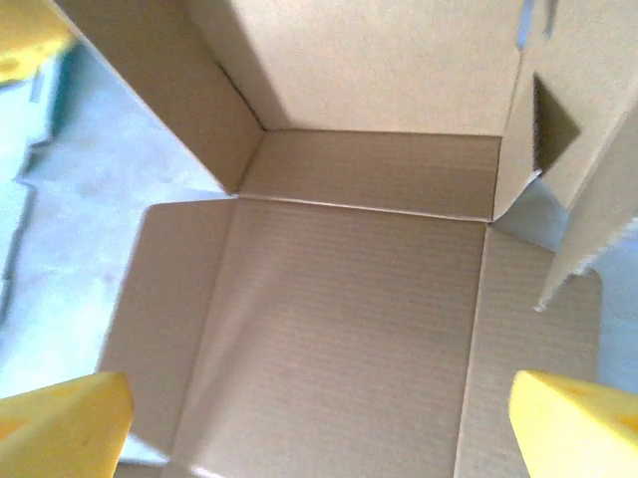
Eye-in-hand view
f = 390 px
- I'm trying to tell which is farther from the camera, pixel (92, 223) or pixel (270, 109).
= pixel (92, 223)
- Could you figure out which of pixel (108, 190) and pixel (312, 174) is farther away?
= pixel (108, 190)
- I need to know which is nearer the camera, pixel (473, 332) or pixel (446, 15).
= pixel (446, 15)
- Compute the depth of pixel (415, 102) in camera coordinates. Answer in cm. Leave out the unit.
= 19.8
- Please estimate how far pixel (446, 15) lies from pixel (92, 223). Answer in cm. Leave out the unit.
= 25.5
